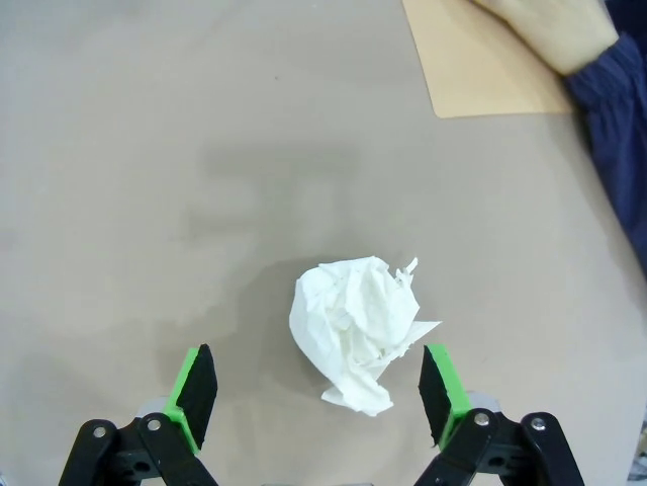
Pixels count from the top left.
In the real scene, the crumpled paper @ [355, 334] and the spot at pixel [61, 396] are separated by 18 cm, point to point.
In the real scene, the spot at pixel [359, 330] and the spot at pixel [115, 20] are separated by 22 cm, point to point.
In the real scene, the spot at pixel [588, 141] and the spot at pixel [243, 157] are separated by 24 cm, point to point.
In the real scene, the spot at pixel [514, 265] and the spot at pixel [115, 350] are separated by 24 cm, point to point.
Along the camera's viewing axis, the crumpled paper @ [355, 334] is 16 cm out.
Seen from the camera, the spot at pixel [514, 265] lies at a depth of 21 cm.
